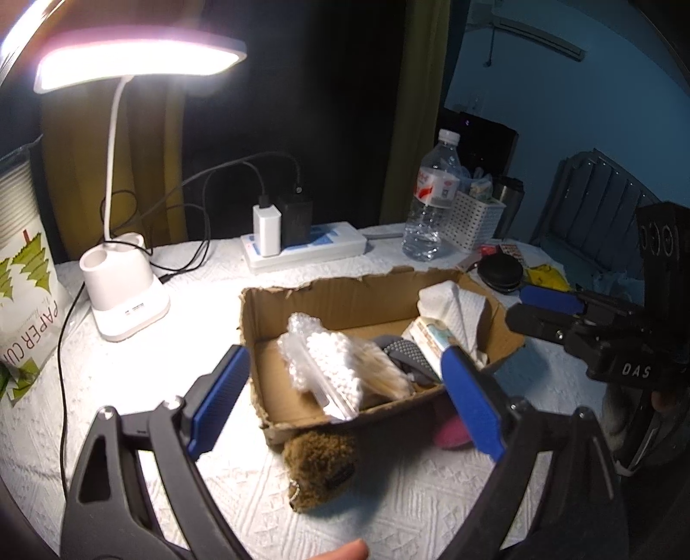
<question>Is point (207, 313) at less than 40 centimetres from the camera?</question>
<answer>Yes</answer>
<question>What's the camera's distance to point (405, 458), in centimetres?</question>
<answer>18.2 centimetres</answer>
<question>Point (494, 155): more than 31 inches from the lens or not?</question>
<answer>Yes</answer>
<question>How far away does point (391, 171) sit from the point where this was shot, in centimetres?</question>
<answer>96.1 centimetres</answer>
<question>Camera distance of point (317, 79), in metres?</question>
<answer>0.663 metres</answer>
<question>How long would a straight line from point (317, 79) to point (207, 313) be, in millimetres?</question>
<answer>780 millimetres</answer>
